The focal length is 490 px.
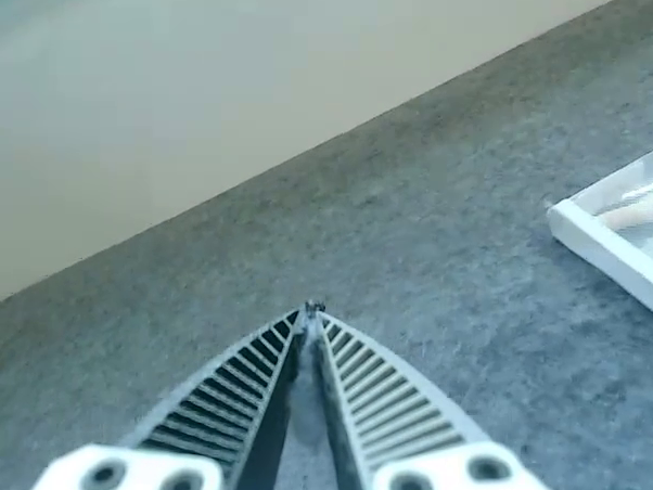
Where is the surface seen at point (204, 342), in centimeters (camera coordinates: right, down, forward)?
(-8.7, 6.9, 35.1)

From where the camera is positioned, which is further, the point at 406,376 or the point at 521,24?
the point at 521,24

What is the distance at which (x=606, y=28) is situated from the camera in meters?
0.47

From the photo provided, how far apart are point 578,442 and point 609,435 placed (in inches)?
0.52

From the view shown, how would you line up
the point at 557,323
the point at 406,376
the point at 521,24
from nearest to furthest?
1. the point at 406,376
2. the point at 557,323
3. the point at 521,24

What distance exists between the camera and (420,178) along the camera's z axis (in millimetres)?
400

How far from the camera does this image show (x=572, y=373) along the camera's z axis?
24.0 cm

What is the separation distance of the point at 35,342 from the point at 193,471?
0.43 metres

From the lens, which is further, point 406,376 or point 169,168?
point 169,168

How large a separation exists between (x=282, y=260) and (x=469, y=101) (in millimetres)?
235

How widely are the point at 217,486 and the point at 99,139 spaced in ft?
1.44

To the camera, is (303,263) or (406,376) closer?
(406,376)

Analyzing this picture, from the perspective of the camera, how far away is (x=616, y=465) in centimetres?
20.5

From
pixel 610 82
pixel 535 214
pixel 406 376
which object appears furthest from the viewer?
pixel 610 82

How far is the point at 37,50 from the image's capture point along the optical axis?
0.39m

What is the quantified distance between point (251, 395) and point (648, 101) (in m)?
0.40

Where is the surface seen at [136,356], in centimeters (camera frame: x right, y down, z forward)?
(-14.2, 8.3, 36.8)

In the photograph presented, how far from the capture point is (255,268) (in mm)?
392

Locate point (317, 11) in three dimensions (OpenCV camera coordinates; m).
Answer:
(-0.008, -0.207, 0.435)

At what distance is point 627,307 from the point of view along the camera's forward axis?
0.26 meters

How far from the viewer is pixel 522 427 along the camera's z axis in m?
0.23

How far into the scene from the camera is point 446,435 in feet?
0.27

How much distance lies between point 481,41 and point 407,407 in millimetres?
484
